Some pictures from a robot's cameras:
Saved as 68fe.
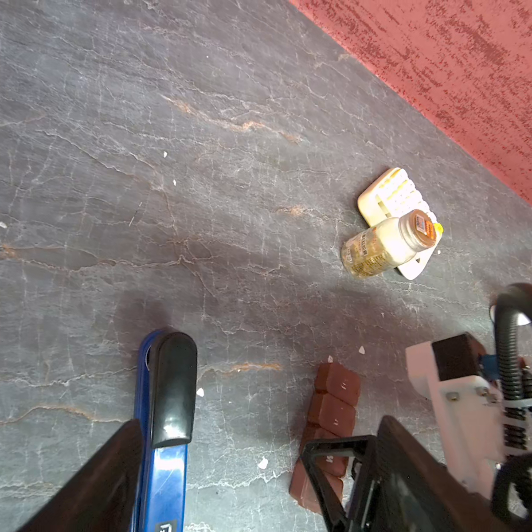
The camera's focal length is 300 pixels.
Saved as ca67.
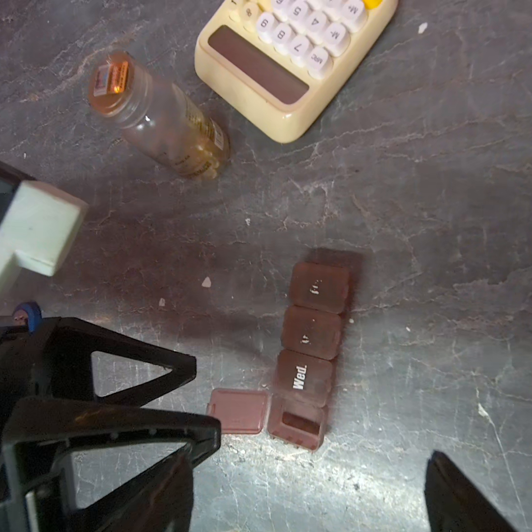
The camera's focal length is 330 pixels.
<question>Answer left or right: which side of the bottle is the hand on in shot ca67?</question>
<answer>right</answer>
